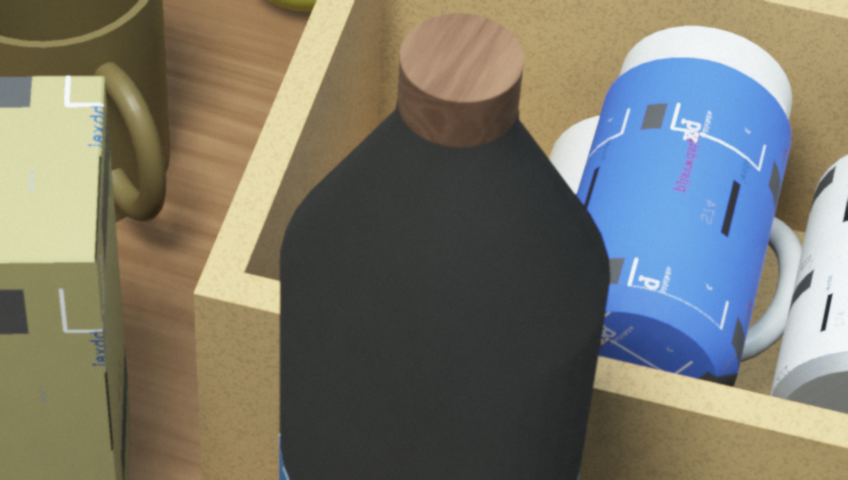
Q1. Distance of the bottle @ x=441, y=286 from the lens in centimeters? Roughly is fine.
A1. It's roughly 62 centimeters from the lens.

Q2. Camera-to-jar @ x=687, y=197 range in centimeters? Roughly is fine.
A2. Roughly 81 centimeters from the viewpoint.

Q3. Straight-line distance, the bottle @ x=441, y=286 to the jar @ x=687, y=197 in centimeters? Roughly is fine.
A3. Approximately 21 centimeters.

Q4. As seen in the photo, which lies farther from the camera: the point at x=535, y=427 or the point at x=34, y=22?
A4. The point at x=34, y=22, by depth.

